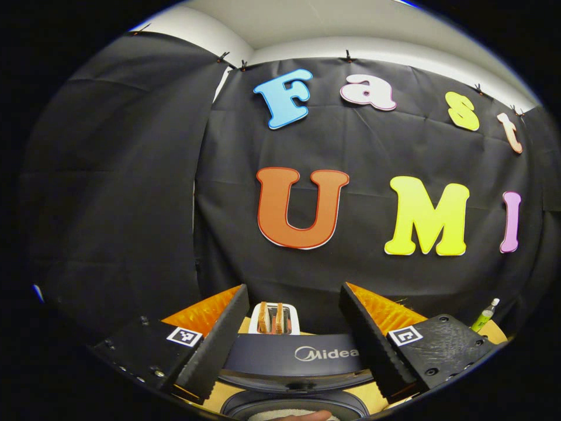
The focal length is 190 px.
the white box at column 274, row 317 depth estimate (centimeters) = 40.1
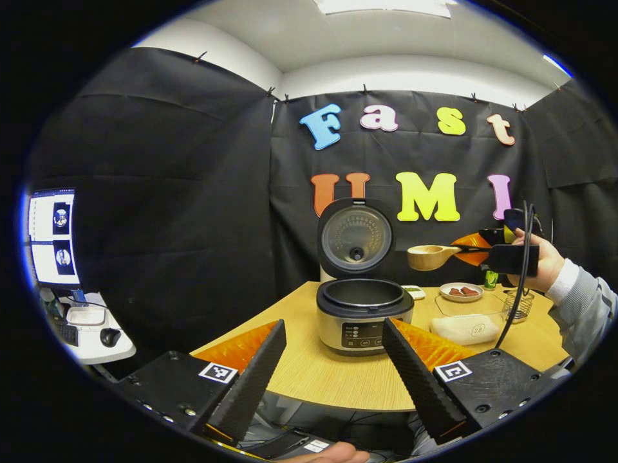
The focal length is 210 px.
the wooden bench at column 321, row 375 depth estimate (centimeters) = 31.0
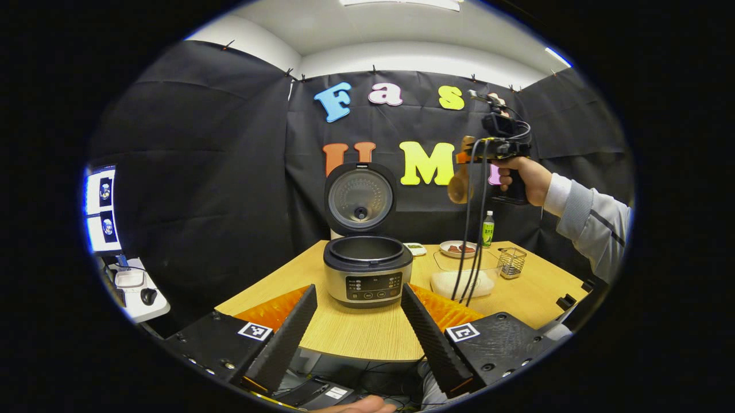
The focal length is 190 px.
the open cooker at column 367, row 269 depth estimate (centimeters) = 35.9
